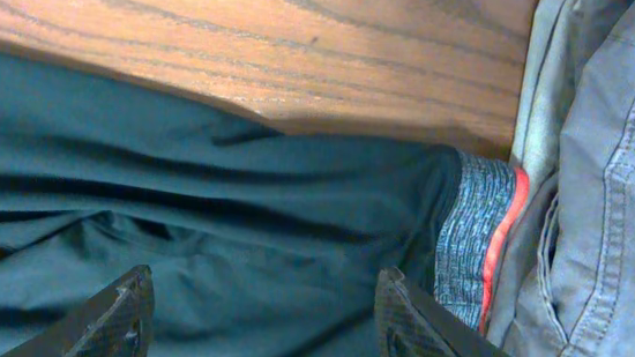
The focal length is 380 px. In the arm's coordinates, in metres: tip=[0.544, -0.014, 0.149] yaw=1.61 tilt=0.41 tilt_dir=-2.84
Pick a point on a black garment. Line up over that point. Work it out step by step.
Black garment: at (73, 168)
Spot straight below the gripper: (292, 207)
Error right in the image ≈ -0.154 m
Error up in the image ≈ 0.022 m
Image right, in the arm's axes = (cos(yaw), sin(yaw)) = (cos(1.61), sin(1.61)) = (-0.039, 0.999)
Image up, in the arm's axes = (-sin(yaw), cos(yaw)) = (-0.999, -0.039)
Move = error right × image right + error up × image up = -0.154 × (-0.039, 0.999) + 0.022 × (-0.999, -0.039) = (-0.016, -0.155) m
Target = tip + move = (0.544, -0.014) + (-0.016, -0.155) = (0.528, -0.169) m
Distance to move = √((-0.016)² + (-0.155)²) = 0.156 m
Lined up to begin with (within 0.02 m)? 0.156 ≥ 0.02, so no
